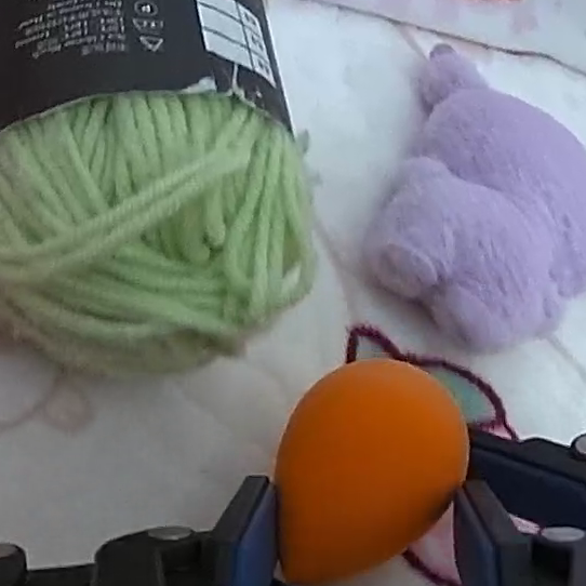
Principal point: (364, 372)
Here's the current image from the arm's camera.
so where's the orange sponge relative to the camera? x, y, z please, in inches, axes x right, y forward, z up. [0.1, 6.1, -1.0]
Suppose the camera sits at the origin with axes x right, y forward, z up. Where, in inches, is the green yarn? [-1.4, 4.8, 0.5]
